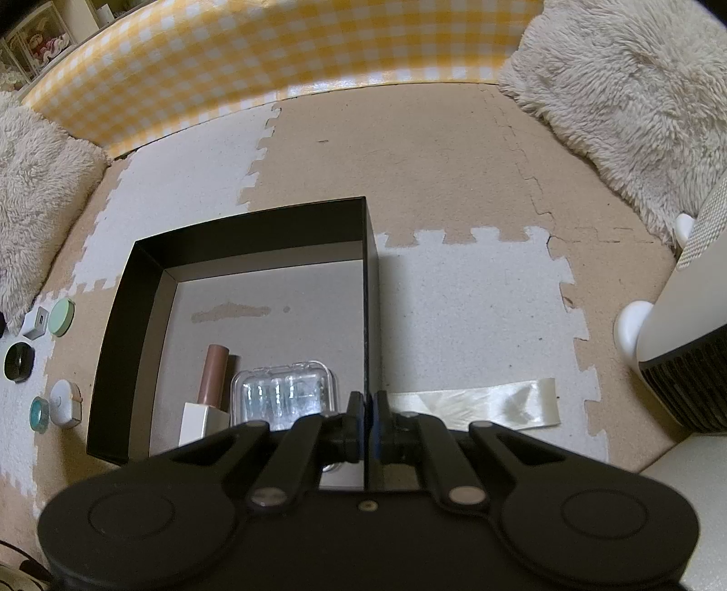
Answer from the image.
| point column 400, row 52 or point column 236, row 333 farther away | point column 400, row 52 |
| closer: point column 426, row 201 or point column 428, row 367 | point column 428, row 367 |
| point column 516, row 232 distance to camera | 26.4 cm |
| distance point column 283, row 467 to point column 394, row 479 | 13.7 cm |
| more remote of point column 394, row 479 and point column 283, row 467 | point column 394, row 479 |
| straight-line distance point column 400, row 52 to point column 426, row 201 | 25.9 cm |
